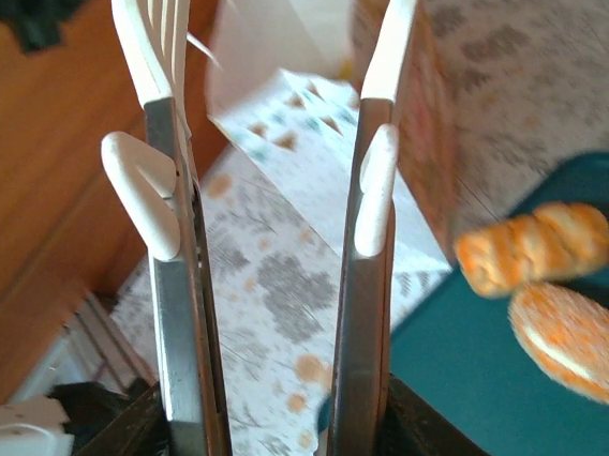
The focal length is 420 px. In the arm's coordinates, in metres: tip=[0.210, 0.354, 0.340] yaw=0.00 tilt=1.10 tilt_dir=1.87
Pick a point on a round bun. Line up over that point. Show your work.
Round bun: pixel (560, 325)
Spot straight below the gripper: (276, 393)
Error right in the picture ≈ 0.085 m
Error up in the picture ≈ 0.088 m
Picture right, in the arm's axes = (cos(yaw), sin(yaw)) = (cos(0.00), sin(0.00)) = (1.000, 0.000)
Picture up, in the arm's axes = (-sin(yaw), cos(yaw)) = (0.000, 1.000)
Move = error right · picture right + error up · picture up = 0.085 · (1.000, 0.000) + 0.088 · (0.000, 1.000) = (0.085, 0.088) m
Goal = tip + move = (0.210, 0.354) + (0.085, 0.088) = (0.295, 0.442) m
Distance to move = √(0.085² + 0.088²) = 0.122 m
Lined up to begin with (within 0.02 m)? 0.122 ≥ 0.02, so no
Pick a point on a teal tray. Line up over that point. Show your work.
Teal tray: pixel (457, 354)
Spot straight below the gripper: (276, 393)
Error right in the picture ≈ 0.006 m
Error up in the picture ≈ 0.095 m
Picture right, in the arm's axes = (cos(yaw), sin(yaw)) = (cos(0.00), sin(0.00)) = (1.000, 0.000)
Picture up, in the arm's axes = (-sin(yaw), cos(yaw)) = (0.000, 1.000)
Move = error right · picture right + error up · picture up = 0.006 · (1.000, 0.000) + 0.095 · (0.000, 1.000) = (0.006, 0.095) m
Goal = tip + move = (0.210, 0.354) + (0.006, 0.095) = (0.216, 0.449) m
Distance to move = √(0.006² + 0.095²) = 0.095 m
Lined up to begin with (within 0.02 m)? 0.095 ≥ 0.02, so no
